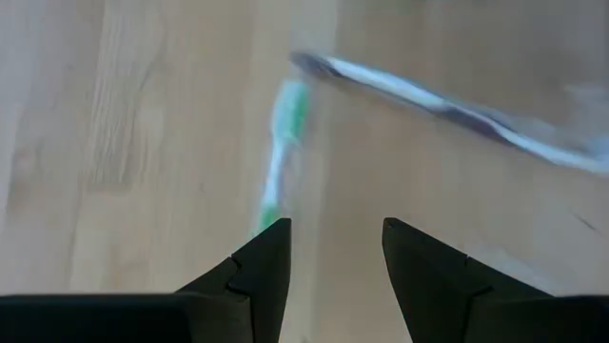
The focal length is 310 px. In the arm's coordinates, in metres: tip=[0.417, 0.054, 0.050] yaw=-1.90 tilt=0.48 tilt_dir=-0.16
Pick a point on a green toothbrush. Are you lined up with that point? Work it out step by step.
Green toothbrush: at (284, 143)
Going straight down, the gripper lands at: (335, 224)
Error right in the image ≈ -0.027 m
Error up in the image ≈ 0.042 m
Image right, in the arm's axes = (cos(yaw), sin(yaw)) = (cos(-1.90), sin(-1.90)) = (-0.323, -0.946)
Image up, in the arm's axes = (-sin(yaw), cos(yaw)) = (0.946, -0.323)
Move = error right · image right + error up · image up = -0.027 · (-0.323, -0.946) + 0.042 · (0.946, -0.323) = (0.048, 0.012) m
New position = tip + move = (0.417, 0.054) + (0.048, 0.012) = (0.465, 0.066) m
Distance to move = √(0.048² + 0.012²) = 0.049 m
Lined up (within 0.02 m)? 0.049 ≥ 0.02, so no
